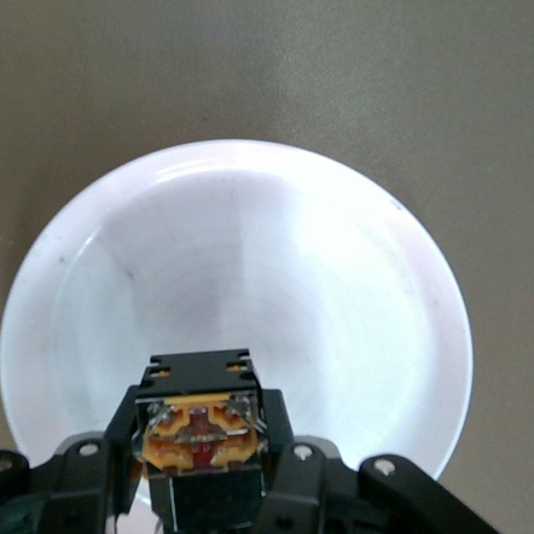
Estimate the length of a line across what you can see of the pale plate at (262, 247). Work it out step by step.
Real span: about 17.7 cm
Opposite edges: (9, 298), (466, 312)
Span in pixels = sqrt((466 - 9)^2 + (312 - 298)^2) = 457 px
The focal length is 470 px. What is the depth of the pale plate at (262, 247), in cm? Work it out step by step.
Distance = focal length * real span / span in pixels = 470 * 17.7 / 457 = 18.2 cm
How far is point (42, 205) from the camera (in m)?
0.190
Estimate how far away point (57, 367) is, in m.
0.197
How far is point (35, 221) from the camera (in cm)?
19.2
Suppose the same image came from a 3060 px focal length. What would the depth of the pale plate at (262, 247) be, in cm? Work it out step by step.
Distance = focal length * real span / span in pixels = 3060 * 17.7 / 457 = 118.5 cm
